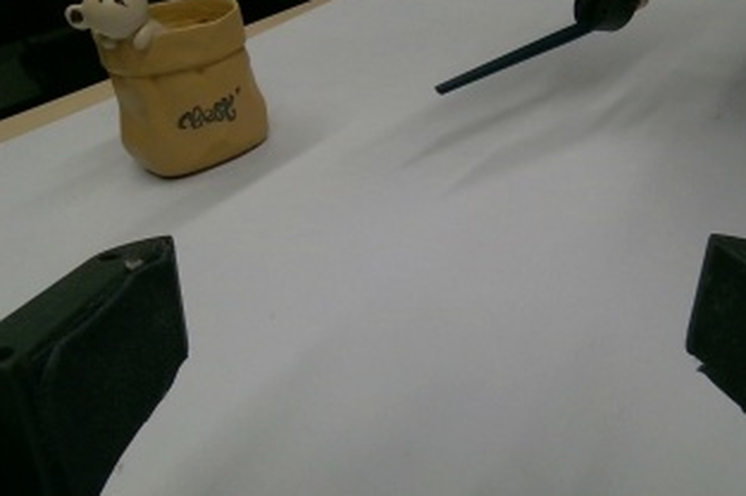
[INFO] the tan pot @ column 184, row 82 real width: 7.0 cm
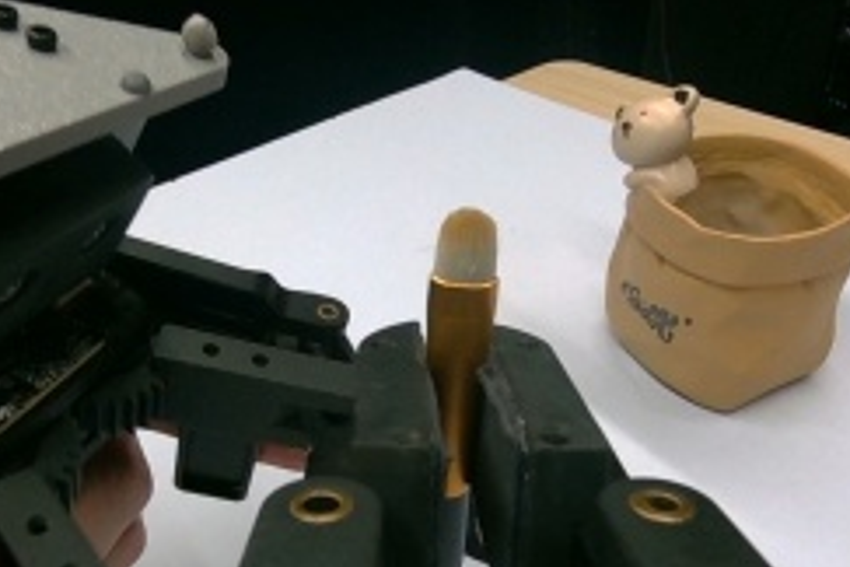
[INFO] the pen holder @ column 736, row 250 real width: 7.3 cm
